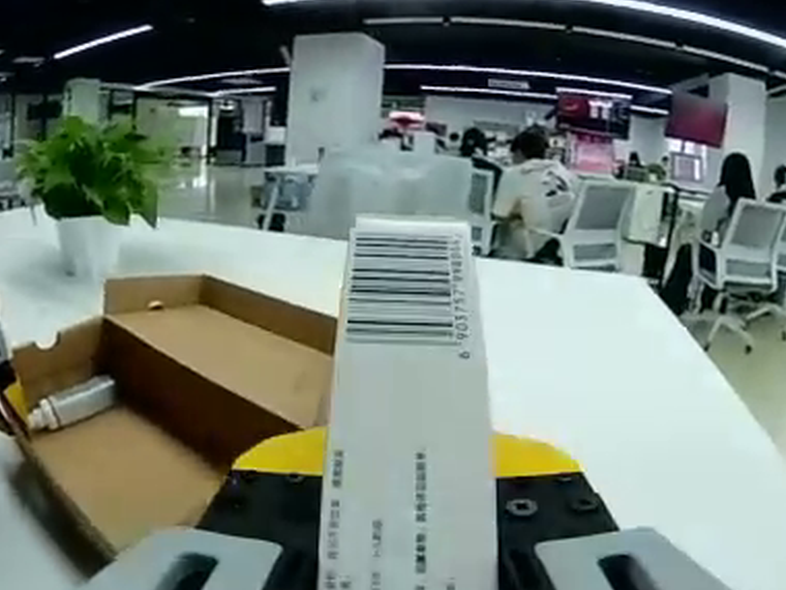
Depth comparison of the white pot at (92, 239) and the brown cardboard shoe box at (220, 367): the farther is the white pot.
For the barcode at (400, 284), the width is 21 millimeters.
The barcode at (400, 284) is at a depth of 89 millimeters.
